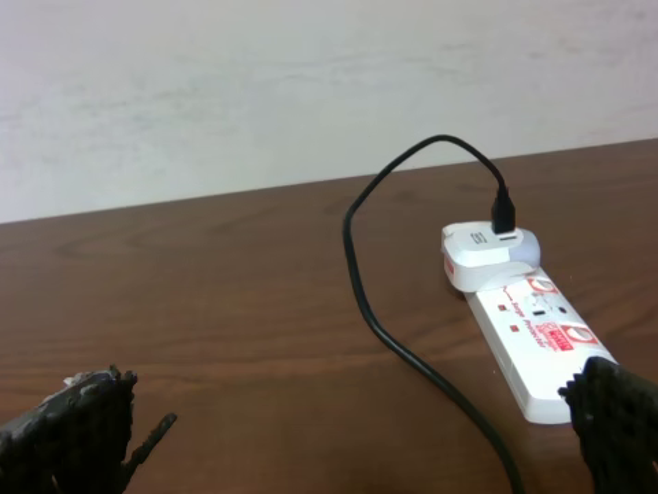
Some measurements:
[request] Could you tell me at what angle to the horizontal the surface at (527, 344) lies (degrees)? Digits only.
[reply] 3
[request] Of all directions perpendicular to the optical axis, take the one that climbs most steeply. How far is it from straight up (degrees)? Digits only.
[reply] 31
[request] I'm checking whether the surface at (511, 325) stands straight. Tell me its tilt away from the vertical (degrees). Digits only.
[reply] 84
